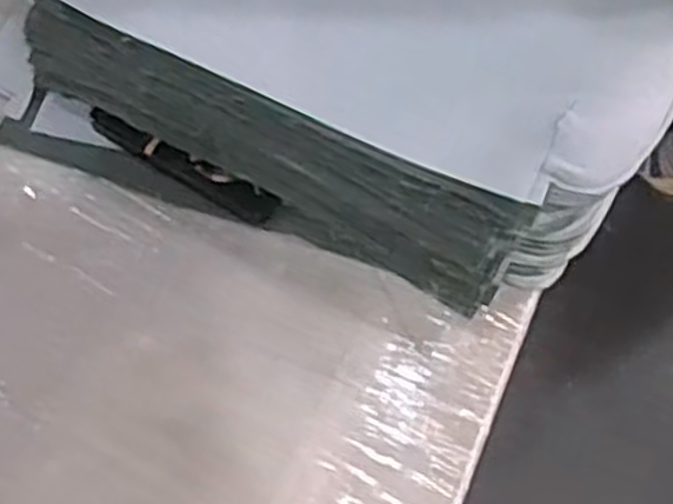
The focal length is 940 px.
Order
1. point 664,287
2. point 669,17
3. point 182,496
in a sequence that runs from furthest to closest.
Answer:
1. point 664,287
2. point 669,17
3. point 182,496

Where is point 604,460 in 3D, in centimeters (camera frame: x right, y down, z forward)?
(38.7, 30.0, 138.5)

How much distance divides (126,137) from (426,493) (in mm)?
338

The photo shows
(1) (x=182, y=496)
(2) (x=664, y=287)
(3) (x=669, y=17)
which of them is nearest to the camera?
(1) (x=182, y=496)

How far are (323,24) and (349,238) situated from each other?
153 millimetres

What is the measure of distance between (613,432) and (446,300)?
2.783 ft

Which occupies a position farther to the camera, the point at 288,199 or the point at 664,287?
the point at 664,287

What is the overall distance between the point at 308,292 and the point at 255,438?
0.362ft

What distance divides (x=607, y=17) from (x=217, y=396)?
36.9 centimetres

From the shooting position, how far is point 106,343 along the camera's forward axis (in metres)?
0.631

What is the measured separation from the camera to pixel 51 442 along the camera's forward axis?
59.3 centimetres

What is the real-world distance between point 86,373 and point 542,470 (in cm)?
90.6

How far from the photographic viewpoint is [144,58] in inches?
25.45

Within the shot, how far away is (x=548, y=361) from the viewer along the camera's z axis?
1.340m

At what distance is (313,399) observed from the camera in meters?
0.618

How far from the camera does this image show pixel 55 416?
604 millimetres

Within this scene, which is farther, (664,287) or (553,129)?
(664,287)

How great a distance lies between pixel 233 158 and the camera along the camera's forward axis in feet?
2.182

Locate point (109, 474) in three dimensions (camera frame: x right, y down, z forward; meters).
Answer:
(-0.141, 0.137, 0.585)

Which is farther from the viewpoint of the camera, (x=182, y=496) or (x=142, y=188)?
(x=142, y=188)

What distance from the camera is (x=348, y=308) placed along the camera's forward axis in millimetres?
652

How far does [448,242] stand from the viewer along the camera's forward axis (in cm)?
61.5

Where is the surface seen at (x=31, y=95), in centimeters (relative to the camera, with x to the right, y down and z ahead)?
(-23.8, -12.1, 71.9)
